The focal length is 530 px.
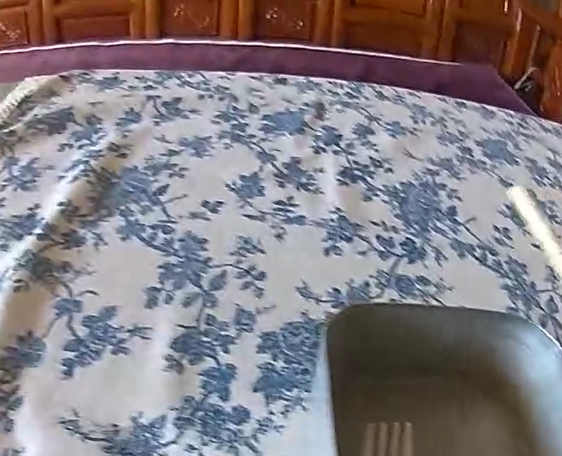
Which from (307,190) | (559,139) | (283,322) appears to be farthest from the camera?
(559,139)

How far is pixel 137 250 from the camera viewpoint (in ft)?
1.111

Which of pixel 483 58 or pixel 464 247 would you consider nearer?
pixel 464 247

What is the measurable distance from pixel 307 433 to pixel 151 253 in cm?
16.2

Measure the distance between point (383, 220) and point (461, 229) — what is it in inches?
2.53

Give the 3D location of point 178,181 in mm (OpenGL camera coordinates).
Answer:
(-80, 38, -412)

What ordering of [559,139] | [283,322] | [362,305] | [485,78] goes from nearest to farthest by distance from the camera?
1. [362,305]
2. [283,322]
3. [559,139]
4. [485,78]

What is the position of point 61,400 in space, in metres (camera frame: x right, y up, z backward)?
(-0.110, -0.082, -0.236)

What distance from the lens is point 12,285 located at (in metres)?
0.291

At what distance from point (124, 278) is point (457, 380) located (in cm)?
20.5

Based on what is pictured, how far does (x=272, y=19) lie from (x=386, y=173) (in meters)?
0.889

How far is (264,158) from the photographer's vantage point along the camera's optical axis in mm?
457

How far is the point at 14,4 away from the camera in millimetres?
1156

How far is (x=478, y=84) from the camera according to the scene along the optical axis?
3.649ft

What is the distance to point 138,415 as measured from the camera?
23.4 centimetres

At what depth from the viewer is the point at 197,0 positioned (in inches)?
46.62

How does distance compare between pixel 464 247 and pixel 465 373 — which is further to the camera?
pixel 464 247

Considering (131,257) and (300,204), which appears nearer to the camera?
(131,257)

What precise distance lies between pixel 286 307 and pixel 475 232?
0.182 metres

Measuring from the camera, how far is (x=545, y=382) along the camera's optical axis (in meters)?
0.231

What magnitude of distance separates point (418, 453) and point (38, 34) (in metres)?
1.330

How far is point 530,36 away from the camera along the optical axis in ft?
3.687

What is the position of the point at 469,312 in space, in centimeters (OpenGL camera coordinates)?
(9.2, -3.7, -24.2)
